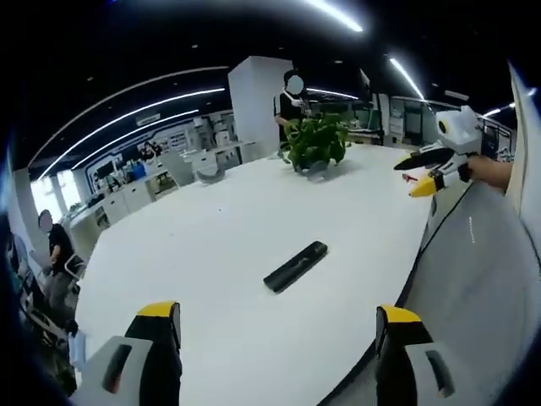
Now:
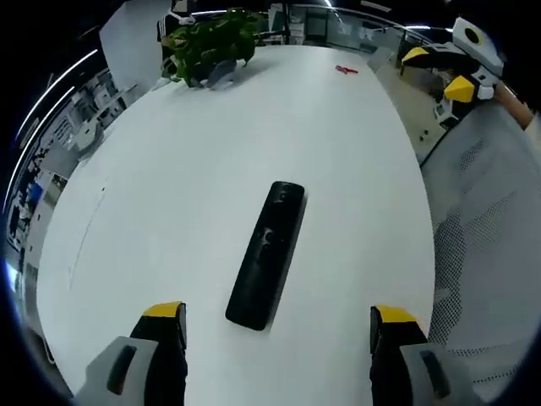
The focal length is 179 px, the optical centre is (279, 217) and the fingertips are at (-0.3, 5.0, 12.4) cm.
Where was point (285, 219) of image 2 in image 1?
[312, 256]
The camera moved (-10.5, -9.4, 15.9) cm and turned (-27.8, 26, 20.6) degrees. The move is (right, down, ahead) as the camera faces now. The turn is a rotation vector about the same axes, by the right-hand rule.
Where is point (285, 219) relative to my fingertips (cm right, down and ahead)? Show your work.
Match in image 1: (312, 256)
Lens distortion: small
Corrected for the turn = (312, 256) rotated by (27.8, -26, -20.6) degrees = (225, 168)
Disparity in x = 225 - 285 = -60 px
Pixels from centre = 225 - 279 = -54 px
Depth = (focal length × move right - pixels from centre × move ahead) / disparity = (179 × (-10.5) - (-54) × 15.9) / (-60) = (-1879.5 - (-858.6)) / (-60) = -1020.9 / (-60) = 17.0 cm
Right of the camera = (x - centre x) × depth / focal length = (285 - 279) × 17.0 / 179 = 0.6 cm
Down from the camera = (y - centre y) × depth / focal length = (219 - 217) × 17.0 / 179 = 0.2 cm
Offset = (right, down, depth) - fingertips = (0.6, 0.2, 17.0) - (-0.3, 5.0, 12.4) = (0.9, -4.8, 4.6) cm
Would closing now pinch that exact spot? no
